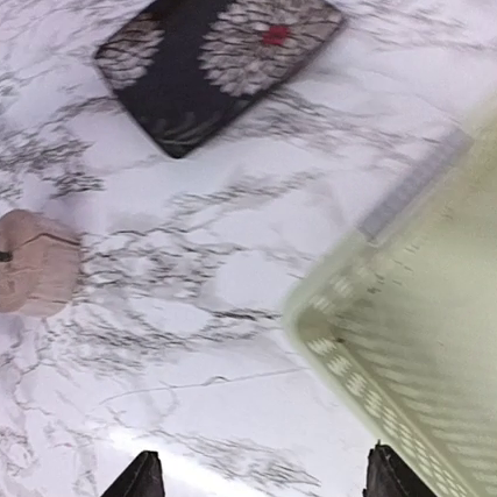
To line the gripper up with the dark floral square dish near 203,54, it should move 5 centimeters to the left and 12 centimeters up.
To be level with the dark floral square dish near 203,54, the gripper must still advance 32 centimeters.
